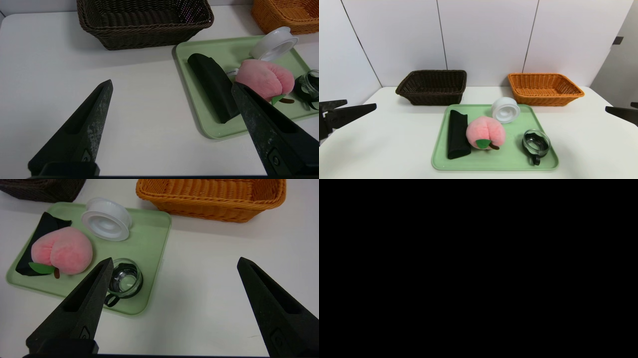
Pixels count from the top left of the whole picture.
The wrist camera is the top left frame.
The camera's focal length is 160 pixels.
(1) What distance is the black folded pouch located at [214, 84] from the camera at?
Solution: The camera depth at the black folded pouch located at [214, 84] is 359 mm.
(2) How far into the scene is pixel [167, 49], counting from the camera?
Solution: From the lens, pixel [167, 49] is about 445 mm away.
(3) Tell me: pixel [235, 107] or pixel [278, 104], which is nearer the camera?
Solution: Looking at pixel [235, 107] and pixel [278, 104], the camera sits closer to pixel [235, 107].
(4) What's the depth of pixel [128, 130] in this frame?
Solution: The range from the camera to pixel [128, 130] is 330 mm.
